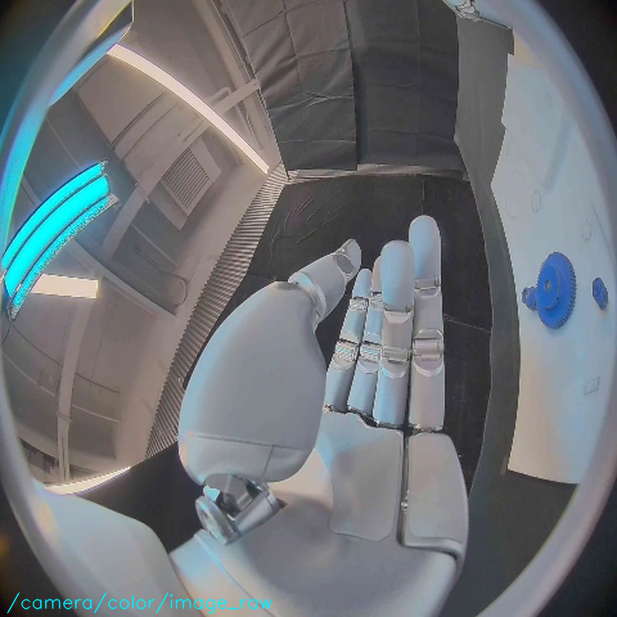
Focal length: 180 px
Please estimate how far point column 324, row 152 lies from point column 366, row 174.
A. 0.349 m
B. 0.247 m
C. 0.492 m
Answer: A. 0.349 m
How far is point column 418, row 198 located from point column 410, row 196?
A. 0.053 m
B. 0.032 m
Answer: A. 0.053 m
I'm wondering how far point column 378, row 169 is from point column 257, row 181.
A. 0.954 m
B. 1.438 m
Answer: B. 1.438 m
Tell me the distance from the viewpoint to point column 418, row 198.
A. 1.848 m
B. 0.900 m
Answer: B. 0.900 m
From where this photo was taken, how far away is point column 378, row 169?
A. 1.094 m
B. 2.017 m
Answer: A. 1.094 m
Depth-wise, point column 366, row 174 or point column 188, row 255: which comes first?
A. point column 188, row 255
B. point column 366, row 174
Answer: B. point column 366, row 174
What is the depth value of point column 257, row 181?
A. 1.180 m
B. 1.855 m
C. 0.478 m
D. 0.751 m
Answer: B. 1.855 m
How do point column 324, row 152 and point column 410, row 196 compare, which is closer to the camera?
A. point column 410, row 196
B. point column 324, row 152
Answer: A. point column 410, row 196
